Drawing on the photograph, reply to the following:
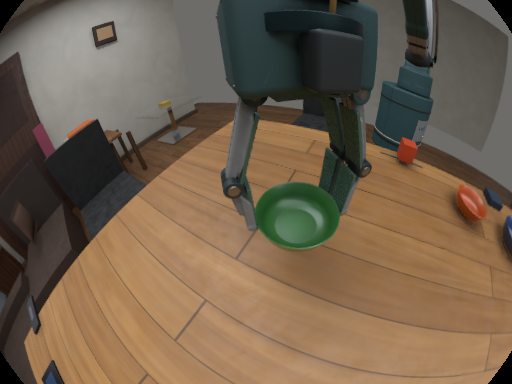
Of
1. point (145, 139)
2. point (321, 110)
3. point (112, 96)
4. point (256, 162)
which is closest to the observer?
point (256, 162)

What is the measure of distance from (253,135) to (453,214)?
1.852ft

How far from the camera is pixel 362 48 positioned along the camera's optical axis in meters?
0.064

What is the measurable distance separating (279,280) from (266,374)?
154 millimetres

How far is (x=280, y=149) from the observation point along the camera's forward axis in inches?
21.03

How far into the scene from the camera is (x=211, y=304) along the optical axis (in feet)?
0.796

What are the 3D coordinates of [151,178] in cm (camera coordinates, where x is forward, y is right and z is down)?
(184.4, -119.9, -15.5)

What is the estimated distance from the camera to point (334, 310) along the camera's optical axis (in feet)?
0.706

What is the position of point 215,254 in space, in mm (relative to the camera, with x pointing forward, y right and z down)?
(309, -73, 113)

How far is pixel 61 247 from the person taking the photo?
75.1cm

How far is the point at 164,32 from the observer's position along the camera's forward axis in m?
1.972

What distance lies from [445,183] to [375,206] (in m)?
0.352

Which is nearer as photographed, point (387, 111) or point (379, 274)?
point (379, 274)

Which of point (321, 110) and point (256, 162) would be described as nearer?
point (256, 162)

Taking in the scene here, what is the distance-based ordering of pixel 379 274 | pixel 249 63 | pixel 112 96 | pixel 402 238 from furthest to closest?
pixel 112 96, pixel 402 238, pixel 379 274, pixel 249 63

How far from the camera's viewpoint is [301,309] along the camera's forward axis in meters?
0.226

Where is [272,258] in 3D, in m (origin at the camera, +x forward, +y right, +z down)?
(0.294, 0.028, 0.113)

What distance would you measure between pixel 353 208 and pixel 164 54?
11.588 ft

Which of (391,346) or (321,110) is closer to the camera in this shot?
(391,346)

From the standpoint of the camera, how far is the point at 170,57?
2.343m

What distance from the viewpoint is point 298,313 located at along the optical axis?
22.2 centimetres

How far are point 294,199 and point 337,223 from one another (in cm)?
8.2

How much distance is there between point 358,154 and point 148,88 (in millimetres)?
3295
